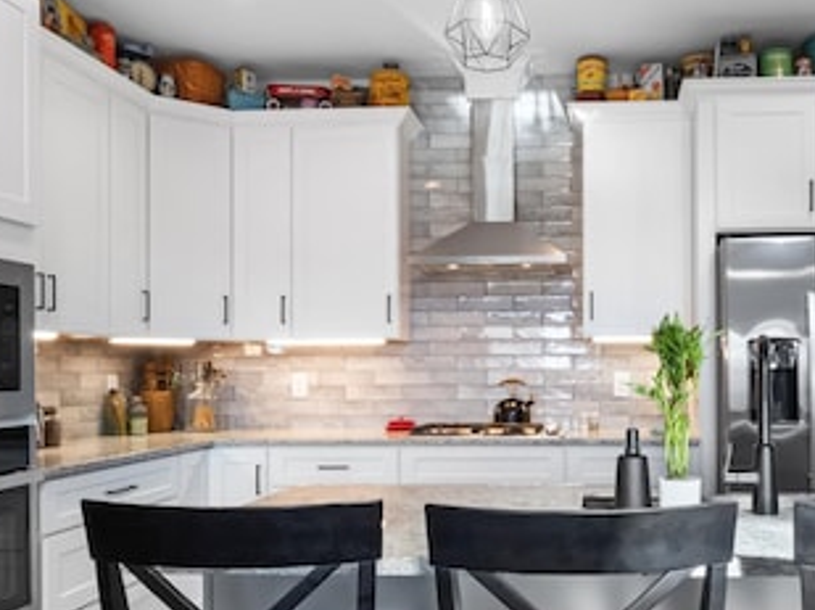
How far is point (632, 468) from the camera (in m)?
2.012
